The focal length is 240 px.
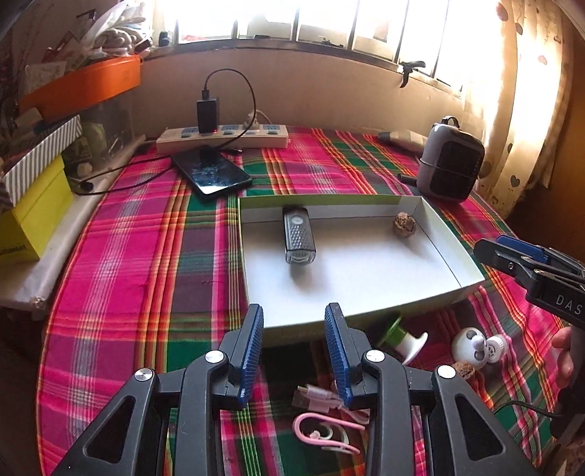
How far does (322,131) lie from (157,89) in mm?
413

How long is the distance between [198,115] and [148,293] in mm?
338

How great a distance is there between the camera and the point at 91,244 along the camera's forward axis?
21.4 cm

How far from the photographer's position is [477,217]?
14.03 inches

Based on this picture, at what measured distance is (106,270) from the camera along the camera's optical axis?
7.64 inches

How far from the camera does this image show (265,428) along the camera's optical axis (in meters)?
0.123

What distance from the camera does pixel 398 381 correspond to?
0.200ft

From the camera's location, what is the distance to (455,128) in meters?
0.289

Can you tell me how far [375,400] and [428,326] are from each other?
167 mm

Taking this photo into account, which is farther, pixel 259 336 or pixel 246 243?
pixel 246 243

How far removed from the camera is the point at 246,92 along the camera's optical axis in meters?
0.488

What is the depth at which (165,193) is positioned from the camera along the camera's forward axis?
29.3 centimetres

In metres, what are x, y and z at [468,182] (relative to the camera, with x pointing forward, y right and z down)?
(0.327, 0.304, -0.100)

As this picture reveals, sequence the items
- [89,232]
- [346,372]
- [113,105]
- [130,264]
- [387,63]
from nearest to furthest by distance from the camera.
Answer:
[346,372]
[130,264]
[89,232]
[113,105]
[387,63]

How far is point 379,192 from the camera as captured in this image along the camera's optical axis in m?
0.352

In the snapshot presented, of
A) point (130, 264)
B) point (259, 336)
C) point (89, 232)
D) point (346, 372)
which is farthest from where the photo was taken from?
point (89, 232)

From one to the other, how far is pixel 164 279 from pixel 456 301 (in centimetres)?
29.6

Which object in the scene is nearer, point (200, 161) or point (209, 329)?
point (209, 329)

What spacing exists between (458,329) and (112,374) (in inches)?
12.53

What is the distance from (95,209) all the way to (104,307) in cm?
17.7

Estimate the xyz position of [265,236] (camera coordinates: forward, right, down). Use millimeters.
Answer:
(251, -28, -2)

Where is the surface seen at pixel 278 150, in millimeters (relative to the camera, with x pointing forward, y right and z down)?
(417, -25, -159)

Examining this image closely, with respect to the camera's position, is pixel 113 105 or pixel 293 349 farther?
pixel 113 105
